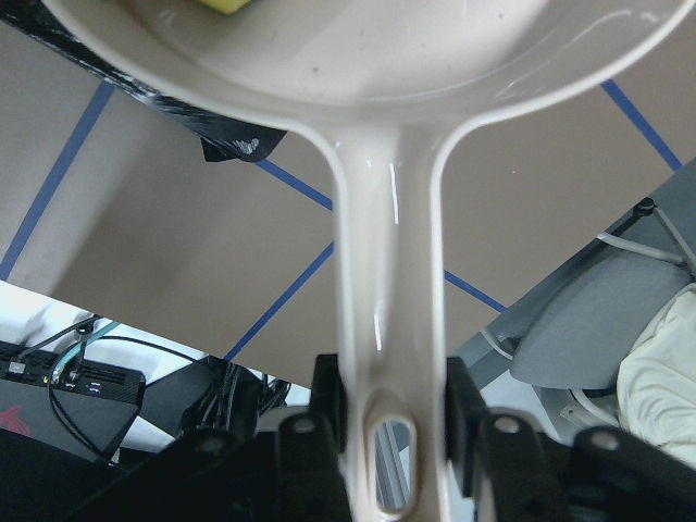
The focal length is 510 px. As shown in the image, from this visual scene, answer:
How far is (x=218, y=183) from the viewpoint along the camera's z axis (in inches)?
17.51

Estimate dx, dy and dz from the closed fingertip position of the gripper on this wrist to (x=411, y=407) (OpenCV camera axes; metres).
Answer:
(0.004, 0.003, -0.016)

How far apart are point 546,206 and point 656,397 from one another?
3.498 feet

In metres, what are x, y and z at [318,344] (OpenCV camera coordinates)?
(-0.046, 0.100, 0.602)

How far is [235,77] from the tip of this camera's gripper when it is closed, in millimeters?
124

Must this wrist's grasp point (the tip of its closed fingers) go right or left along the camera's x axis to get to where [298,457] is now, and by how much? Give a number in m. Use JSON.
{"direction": "left", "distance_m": 0.022}

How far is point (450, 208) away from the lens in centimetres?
50.7

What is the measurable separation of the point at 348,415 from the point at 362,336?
0.02 meters

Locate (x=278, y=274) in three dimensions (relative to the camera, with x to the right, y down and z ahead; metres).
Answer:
(-0.080, 0.015, 0.522)

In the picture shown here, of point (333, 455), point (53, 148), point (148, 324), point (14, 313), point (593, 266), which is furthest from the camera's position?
point (593, 266)

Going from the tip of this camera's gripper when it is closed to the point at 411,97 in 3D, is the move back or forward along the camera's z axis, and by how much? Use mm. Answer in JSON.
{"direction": "forward", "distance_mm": 33}

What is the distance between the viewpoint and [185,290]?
515 millimetres

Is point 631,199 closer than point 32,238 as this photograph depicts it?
No

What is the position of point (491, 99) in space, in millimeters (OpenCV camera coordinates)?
(44, -53, 168)

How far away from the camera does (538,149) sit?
1.576ft

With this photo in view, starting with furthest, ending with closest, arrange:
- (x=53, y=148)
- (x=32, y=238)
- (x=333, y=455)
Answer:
(x=32, y=238), (x=53, y=148), (x=333, y=455)

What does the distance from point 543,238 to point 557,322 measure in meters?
0.75

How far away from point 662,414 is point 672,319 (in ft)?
0.81

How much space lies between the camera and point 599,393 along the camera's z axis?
4.800 ft

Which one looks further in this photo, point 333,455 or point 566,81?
point 566,81

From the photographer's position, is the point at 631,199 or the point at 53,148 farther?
the point at 631,199

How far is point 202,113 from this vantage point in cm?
30.0

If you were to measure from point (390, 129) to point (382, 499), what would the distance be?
11.1 cm

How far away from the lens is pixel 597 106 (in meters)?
0.46

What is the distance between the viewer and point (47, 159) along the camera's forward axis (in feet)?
1.32

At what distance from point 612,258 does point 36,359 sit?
112.8 centimetres

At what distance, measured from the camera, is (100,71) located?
0.911 feet
